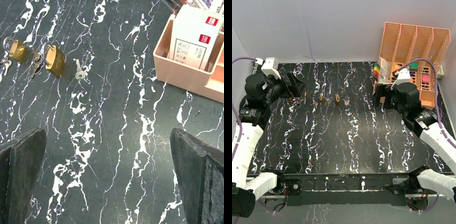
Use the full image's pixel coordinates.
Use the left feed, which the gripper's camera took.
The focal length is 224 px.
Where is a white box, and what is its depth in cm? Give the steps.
Pixel: (194, 38)
Edge pixels: (185, 64), (203, 9)
Span in pixels = sqrt((203 - 185)^2 + (64 - 9)^2) = 58 px
True span: about 7.7 cm
Distance from the camera = focal length * true span / span in pixels = 224 * 7.7 / 58 = 29.7 cm
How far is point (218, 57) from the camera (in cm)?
28.9
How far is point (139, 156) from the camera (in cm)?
36.6
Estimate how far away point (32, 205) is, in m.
0.38
